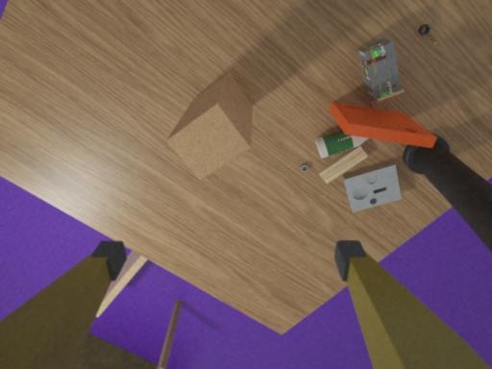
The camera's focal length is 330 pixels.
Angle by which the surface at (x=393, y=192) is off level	0 degrees
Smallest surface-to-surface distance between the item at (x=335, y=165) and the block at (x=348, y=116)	0.058 m
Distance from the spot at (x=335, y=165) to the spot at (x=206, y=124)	0.363 m
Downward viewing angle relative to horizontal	61 degrees
